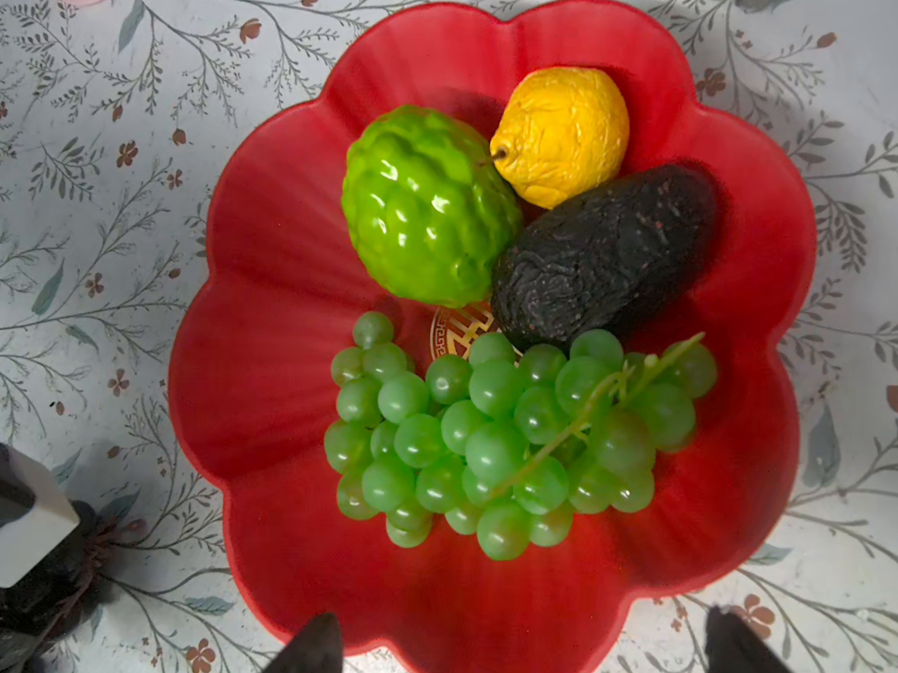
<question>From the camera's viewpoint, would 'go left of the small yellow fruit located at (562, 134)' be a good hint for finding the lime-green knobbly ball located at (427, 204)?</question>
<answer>yes</answer>
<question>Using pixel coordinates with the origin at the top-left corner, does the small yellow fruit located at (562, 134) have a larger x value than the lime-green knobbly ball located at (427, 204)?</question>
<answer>yes</answer>
